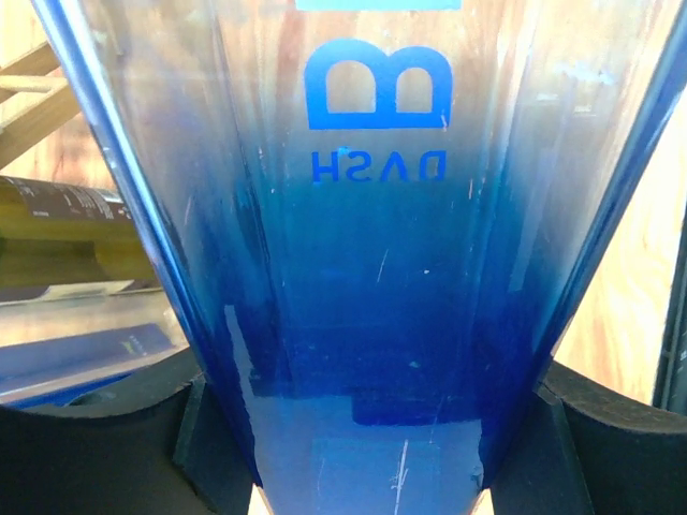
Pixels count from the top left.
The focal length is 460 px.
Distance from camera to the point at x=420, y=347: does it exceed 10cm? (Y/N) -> N
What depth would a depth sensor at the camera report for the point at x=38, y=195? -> 28.3cm
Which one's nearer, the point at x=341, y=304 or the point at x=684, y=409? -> the point at x=341, y=304
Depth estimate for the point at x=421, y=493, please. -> 10.1cm
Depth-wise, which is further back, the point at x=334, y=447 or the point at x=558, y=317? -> the point at x=334, y=447
